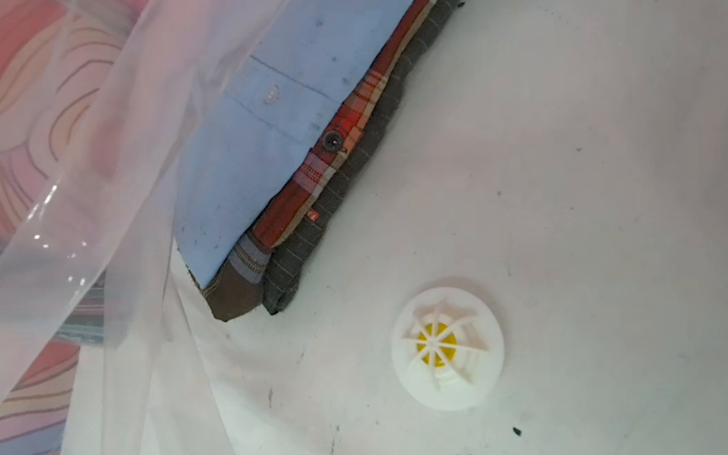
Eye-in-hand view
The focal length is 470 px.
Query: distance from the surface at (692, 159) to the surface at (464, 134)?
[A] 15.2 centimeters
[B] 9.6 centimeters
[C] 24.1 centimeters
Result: B
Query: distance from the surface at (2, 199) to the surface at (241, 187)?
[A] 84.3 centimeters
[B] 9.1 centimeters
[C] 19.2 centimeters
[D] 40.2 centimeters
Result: D
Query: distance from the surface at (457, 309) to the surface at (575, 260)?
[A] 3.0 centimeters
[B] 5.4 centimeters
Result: B
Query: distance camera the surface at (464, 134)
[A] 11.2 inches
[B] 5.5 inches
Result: A
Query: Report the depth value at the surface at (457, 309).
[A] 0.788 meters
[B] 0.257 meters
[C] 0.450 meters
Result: B
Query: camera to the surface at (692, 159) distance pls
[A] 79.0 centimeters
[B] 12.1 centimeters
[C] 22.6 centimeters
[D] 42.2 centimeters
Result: C
